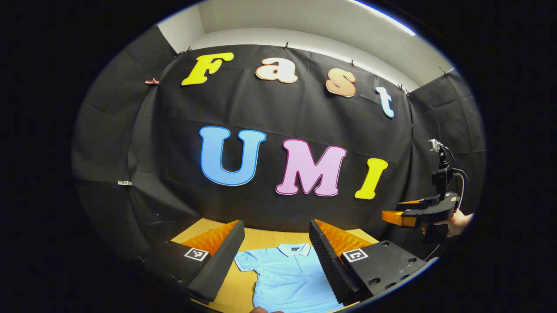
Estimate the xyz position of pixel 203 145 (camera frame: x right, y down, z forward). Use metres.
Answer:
(-0.364, -0.081, 0.605)

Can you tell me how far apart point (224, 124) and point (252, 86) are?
267mm

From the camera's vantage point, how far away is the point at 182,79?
1.910 ft

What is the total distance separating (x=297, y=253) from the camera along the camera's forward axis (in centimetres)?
51.4

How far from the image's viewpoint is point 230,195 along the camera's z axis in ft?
2.20

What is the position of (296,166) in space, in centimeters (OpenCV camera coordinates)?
(8.9, 3.4, 67.0)

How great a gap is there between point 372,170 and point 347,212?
13.32 inches

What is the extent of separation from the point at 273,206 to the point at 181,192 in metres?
0.53

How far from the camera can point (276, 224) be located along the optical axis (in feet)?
2.38

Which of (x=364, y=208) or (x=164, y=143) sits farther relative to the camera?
(x=364, y=208)

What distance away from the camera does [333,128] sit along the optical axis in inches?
26.22

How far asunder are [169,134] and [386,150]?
4.242 ft

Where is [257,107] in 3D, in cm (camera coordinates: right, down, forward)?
(-9.8, -28.7, 62.1)

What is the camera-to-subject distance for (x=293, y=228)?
73.3 centimetres

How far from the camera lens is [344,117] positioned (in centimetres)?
66.1

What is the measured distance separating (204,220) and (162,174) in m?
0.41

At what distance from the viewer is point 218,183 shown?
642 millimetres

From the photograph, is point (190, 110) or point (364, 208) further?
point (364, 208)

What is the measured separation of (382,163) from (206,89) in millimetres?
1155

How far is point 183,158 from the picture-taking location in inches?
23.78
